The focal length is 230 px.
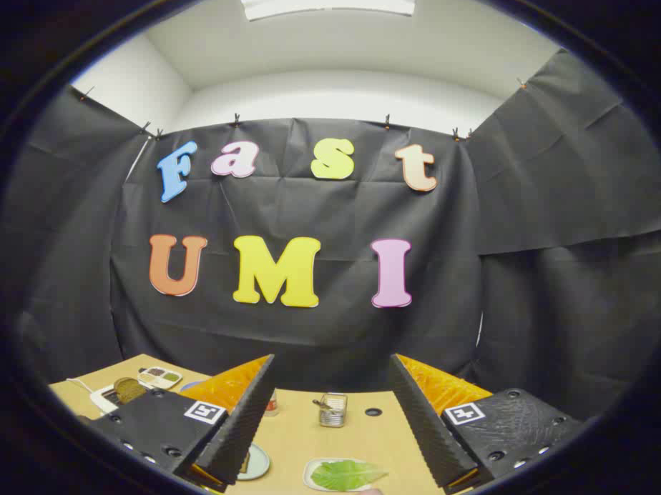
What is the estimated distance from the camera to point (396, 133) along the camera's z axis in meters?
1.02

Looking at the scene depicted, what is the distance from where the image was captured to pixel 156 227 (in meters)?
0.90

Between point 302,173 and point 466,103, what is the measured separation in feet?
4.46

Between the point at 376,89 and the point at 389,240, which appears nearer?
the point at 389,240

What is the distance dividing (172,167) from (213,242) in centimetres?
59.5

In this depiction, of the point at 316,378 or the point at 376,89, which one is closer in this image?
the point at 316,378

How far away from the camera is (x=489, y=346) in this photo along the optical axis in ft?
2.27

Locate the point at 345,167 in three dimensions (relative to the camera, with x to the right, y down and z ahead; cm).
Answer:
(6.3, -41.5, 98.1)

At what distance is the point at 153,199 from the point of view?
91.8 centimetres

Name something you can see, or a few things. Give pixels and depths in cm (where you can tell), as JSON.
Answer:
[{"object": "small metal tin", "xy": [337, 410], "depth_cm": 47.4}, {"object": "brown bread slice", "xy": [126, 388]}, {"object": "white tray", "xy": [312, 476]}, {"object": "round plate", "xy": [257, 463]}, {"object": "divided white dish", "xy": [159, 378]}, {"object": "wooden table", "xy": [368, 441]}]

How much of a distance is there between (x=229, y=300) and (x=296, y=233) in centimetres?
42.6

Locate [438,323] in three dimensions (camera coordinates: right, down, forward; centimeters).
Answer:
(45.7, 37.2, 85.4)

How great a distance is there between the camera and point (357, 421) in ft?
1.62

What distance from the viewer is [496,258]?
77.4 centimetres

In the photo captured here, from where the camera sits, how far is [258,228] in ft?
3.04

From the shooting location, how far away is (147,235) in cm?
87.6

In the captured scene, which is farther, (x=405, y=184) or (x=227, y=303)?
(x=405, y=184)

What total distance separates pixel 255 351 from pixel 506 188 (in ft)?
4.23
